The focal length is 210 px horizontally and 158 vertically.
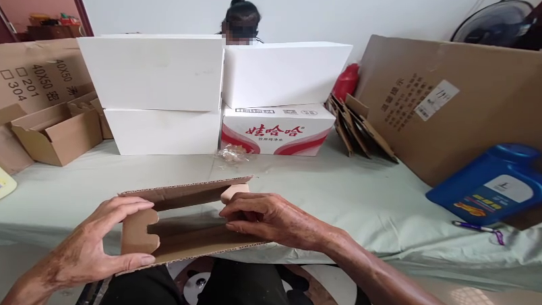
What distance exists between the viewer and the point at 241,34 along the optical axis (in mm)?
1161

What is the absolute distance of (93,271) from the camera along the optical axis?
174 mm

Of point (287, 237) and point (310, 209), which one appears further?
point (310, 209)

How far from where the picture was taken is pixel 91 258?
18.0 centimetres

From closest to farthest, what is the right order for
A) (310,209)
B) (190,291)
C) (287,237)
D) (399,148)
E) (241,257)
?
(287,237)
(241,257)
(310,209)
(190,291)
(399,148)

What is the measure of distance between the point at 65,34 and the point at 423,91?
558.6 cm

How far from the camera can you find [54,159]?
0.490m

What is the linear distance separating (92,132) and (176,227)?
0.568 meters

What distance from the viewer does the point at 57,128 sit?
0.446 m

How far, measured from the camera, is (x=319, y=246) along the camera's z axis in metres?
0.275

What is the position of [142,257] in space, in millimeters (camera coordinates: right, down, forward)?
(-146, 164, 210)

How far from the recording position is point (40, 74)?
478 millimetres

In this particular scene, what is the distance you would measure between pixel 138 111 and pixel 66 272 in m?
0.539

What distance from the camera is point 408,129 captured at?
0.895 meters

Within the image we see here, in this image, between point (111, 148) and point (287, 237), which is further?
point (111, 148)

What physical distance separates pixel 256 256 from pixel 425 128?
700mm

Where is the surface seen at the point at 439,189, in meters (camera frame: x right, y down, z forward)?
(0.421, 0.134, 0.742)

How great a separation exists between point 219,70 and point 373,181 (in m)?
0.622

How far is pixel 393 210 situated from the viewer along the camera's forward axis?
2.215 feet

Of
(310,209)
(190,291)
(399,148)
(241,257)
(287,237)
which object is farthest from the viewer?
(399,148)

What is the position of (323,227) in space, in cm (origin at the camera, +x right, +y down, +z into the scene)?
(5.8, 12.2, 29.0)

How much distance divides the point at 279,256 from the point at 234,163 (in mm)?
355
